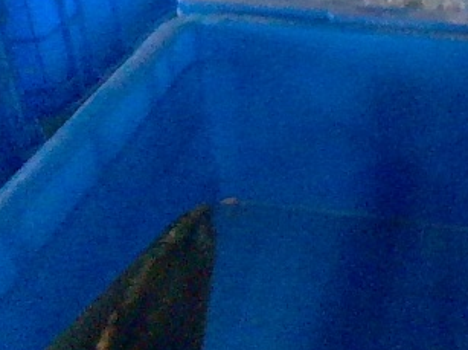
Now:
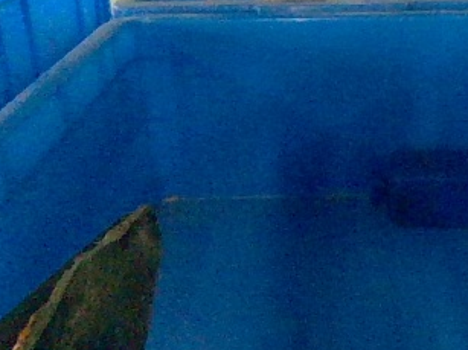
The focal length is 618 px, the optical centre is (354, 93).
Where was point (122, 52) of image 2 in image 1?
[180, 59]
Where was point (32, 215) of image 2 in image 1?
[55, 279]
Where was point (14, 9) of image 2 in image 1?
out of view
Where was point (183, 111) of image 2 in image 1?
[245, 118]
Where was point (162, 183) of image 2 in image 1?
[220, 184]
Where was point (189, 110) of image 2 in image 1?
[251, 117]
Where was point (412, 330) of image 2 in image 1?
out of view
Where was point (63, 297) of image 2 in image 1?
on the gripper
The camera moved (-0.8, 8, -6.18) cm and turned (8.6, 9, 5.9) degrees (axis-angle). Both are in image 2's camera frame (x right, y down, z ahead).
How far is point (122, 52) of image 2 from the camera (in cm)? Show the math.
In image 1: (180, 59)
Lens distortion: small
Without the rotation = (180, 59) rotated by (-8.6, -9, -5.9) degrees = (70, 177)
Shift in y = 177 - 52 = 125 px
Pixels from centre = 177 - 93 = 84 px
Depth = (focal length × move down - pixels from centre × move ahead) / shift = (618 × 8 - 84 × (-6.18)) / 125 = (4944 - (-519.12)) / 125 = 5463.12 / 125 = 43.7 cm
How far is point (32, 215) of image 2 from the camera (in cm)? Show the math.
In image 1: (55, 279)
Lens distortion: small
Without the rotation = (55, 279) rotated by (-8.6, -9, -5.9) degrees = (-72, 452)
Shift in y = 452 - 215 = 237 px
Pixels from centre = 452 - 93 = 359 px
Depth = (focal length × move down - pixels from centre × move ahead) / shift = (618 × 8 - 359 × (-6.18)) / 237 = (4944 - (-2218.62)) / 237 = 7162.62 / 237 = 30.2 cm
